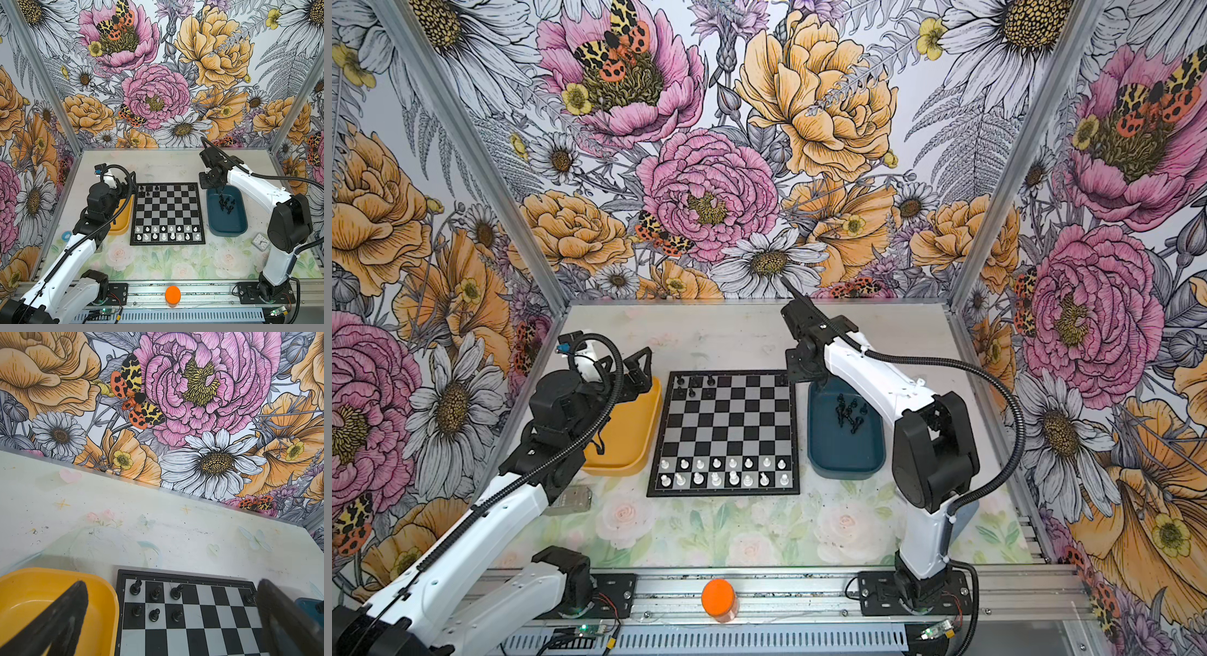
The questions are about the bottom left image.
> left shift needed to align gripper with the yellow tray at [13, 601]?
yes
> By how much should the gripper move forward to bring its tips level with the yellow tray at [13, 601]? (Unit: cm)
10.1
